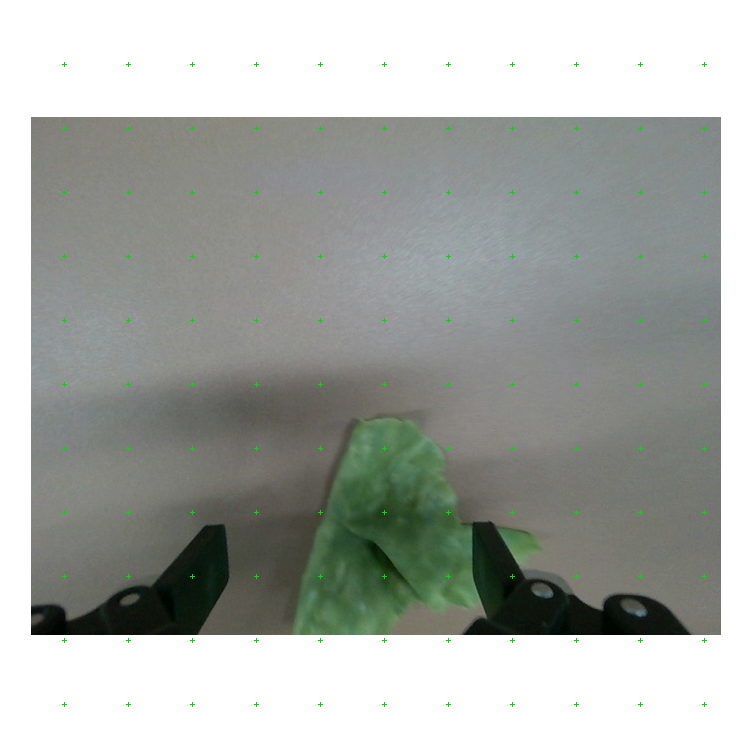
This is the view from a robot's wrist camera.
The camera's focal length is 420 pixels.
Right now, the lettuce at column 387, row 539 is 40 mm from the gripper tips.
